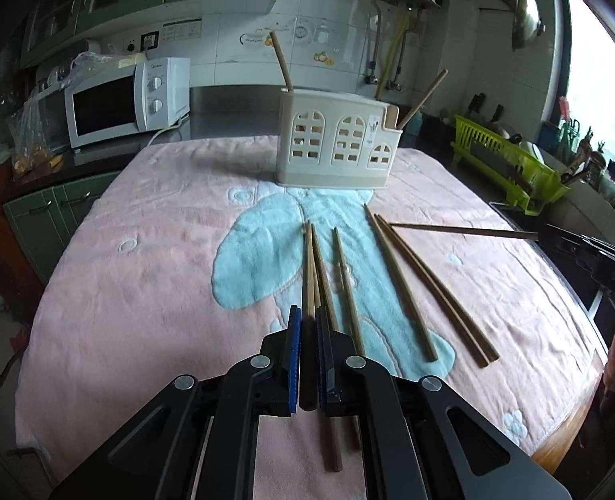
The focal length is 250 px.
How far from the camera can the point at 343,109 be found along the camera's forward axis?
0.977 ft

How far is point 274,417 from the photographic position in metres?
0.134

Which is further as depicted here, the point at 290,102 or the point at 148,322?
the point at 290,102

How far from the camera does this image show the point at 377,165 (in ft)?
1.227

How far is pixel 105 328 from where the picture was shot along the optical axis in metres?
0.151

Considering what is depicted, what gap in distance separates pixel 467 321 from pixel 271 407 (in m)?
0.230

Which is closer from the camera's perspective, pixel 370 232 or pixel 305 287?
pixel 305 287

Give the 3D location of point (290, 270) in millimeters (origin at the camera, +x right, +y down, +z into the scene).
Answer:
(-16, 20, 239)

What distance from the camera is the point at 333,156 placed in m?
0.344

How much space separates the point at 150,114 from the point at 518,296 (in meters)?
0.972

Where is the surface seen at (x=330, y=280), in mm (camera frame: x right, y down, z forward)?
(22, 29, 236)

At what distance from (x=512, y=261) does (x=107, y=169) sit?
95.2cm

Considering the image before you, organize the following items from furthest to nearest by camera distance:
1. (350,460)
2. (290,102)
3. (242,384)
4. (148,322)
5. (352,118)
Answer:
(352,118) > (290,102) > (148,322) > (350,460) > (242,384)

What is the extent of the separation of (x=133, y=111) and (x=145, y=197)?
0.526 meters

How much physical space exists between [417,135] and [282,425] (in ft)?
4.027

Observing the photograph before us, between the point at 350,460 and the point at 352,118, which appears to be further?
the point at 352,118

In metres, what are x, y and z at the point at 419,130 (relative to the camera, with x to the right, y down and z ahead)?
(0.535, -0.574, 0.998)

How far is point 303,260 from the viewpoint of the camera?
252 mm

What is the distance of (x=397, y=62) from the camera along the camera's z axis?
892 mm

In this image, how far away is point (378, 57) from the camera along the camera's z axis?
0.882m

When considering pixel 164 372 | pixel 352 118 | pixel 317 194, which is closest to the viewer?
pixel 164 372

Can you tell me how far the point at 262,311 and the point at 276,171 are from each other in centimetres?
24.7

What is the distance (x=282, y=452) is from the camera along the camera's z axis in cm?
11.6
